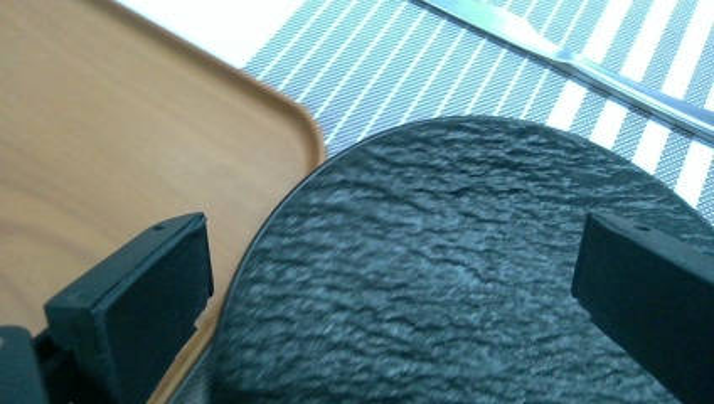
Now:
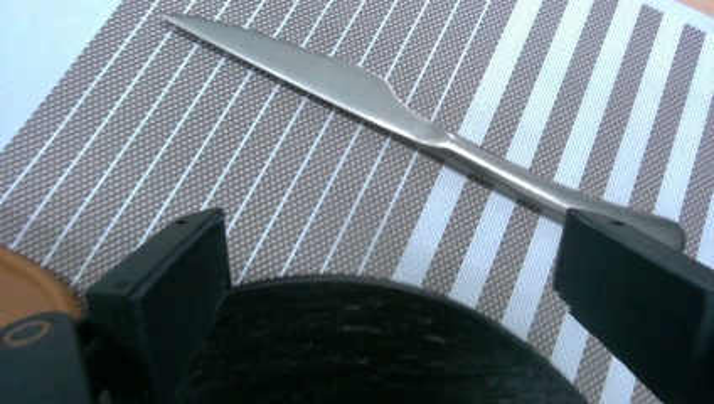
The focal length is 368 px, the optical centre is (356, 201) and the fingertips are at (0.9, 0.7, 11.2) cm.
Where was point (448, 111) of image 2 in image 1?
[573, 40]
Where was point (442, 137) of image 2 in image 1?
[570, 57]
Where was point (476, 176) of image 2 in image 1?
[597, 86]
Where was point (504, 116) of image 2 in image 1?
[618, 46]
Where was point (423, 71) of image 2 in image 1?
[553, 13]
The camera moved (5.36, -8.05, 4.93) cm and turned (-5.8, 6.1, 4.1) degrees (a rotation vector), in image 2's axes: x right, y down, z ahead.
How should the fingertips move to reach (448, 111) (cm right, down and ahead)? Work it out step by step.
In image 1: (573, 40)
Lens distortion: small
Without the rotation = (573, 40) rotated by (5.8, -6.1, -4.1) degrees = (520, -10)
Disparity in y = -10 - 111 = -121 px
Pixels from centre = -10 - 201 = -211 px
Depth = (focal length × move down - pixels from centre × move ahead) / disparity = (368 × (-8.05) - (-211) × 4.93) / (-121) = (-2962.4 - (-1040.23)) / (-121) = -1922.17 / (-121) = 15.9 cm
Right of the camera = (x - centre x) × depth / focal length = (448 - 356) × 15.9 / 368 = 4.0 cm
Down from the camera = (y - centre y) × depth / focal length = (111 - 201) × 15.9 / 368 = -3.9 cm
From the fingertips = (right, down, depth) - fingertips = (4.0, -3.9, 15.9) - (0.9, 0.7, 11.2) = (3.1, -4.6, 4.7) cm
Would the fingertips close on that exact spot? no
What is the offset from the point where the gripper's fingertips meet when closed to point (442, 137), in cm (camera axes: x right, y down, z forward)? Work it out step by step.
In image 1: (570, 57)
Lens distortion: small
Without the rotation = (570, 57) rotated by (5.8, -6.1, -4.1) degrees = (517, 8)
Disparity in y = 8 - 137 = -129 px
Pixels from centre = 8 - 201 = -193 px
Depth = (focal length × move down - pixels from centre × move ahead) / disparity = (368 × (-8.05) - (-193) × 4.93) / (-129) = (-2962.4 - (-951.49)) / (-129) = -2010.91 / (-129) = 15.6 cm
Right of the camera = (x - centre x) × depth / focal length = (442 - 356) × 15.6 / 368 = 3.6 cm
Down from the camera = (y - centre y) × depth / focal length = (137 - 201) × 15.6 / 368 = -2.7 cm
From the fingertips = (right, down, depth) - fingertips = (3.6, -2.7, 15.6) - (0.9, 0.7, 11.2) = (2.7, -3.4, 4.4) cm
Would the fingertips close on that exact spot? no
